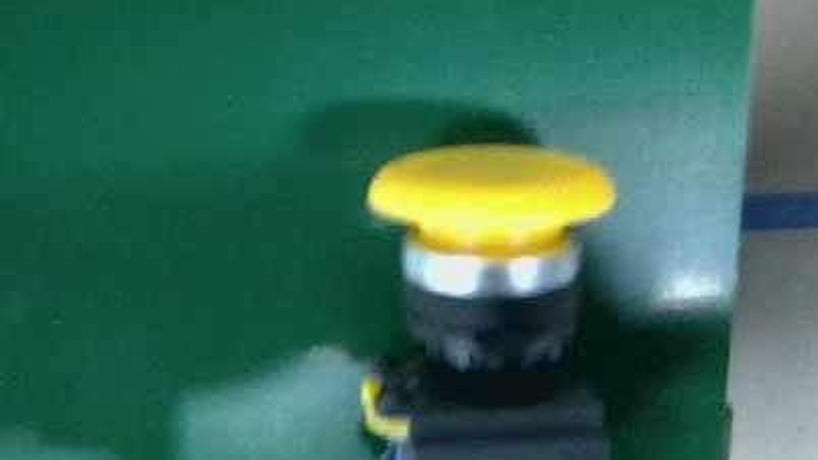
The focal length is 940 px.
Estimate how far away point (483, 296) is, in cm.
15.1
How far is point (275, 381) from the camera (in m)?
0.17
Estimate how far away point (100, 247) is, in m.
0.16
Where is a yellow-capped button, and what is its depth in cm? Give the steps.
Pixel: (491, 200)
Endpoints: (369, 201), (613, 201)
Apparent size = 613 − 369 = 244 px
Physical size ≈ 4.1 cm
Depth = focal length × physical size ÷ apparent size = 940 × 4.1 ÷ 244 = 15.8 cm
